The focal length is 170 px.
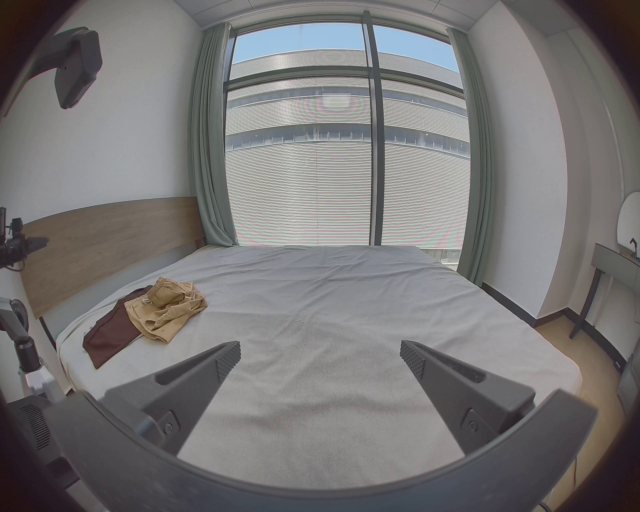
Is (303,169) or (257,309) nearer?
(257,309)

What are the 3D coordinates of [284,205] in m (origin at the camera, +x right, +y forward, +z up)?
(-0.306, 1.472, 0.450)

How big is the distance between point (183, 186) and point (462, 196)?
8.482ft

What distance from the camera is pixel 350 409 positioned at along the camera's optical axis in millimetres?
258

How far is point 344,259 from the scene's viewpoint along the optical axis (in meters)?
1.10

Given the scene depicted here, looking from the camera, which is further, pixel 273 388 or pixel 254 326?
pixel 254 326

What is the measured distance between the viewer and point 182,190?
1.24m

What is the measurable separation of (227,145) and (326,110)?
3.083ft

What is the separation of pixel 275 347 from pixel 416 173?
159.8cm

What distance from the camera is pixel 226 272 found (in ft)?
2.91

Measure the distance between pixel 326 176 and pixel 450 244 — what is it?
1.34 m

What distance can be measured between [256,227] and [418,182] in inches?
59.04

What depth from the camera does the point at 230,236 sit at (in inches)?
58.30

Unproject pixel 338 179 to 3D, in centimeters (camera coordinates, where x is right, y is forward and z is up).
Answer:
(16.7, 142.1, 67.0)

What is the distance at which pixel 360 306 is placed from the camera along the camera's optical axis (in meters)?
0.60

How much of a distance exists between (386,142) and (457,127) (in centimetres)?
80.3

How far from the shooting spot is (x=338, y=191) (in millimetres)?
1453

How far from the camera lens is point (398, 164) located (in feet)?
4.16

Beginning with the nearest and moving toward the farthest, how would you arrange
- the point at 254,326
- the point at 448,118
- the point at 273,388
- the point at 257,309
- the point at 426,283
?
the point at 273,388
the point at 254,326
the point at 257,309
the point at 426,283
the point at 448,118

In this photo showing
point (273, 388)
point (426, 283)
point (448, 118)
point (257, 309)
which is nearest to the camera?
point (273, 388)

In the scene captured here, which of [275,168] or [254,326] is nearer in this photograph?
[254,326]

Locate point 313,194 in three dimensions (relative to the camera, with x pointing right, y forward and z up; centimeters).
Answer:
(-4.7, 145.4, 53.8)

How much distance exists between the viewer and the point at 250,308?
0.59 metres
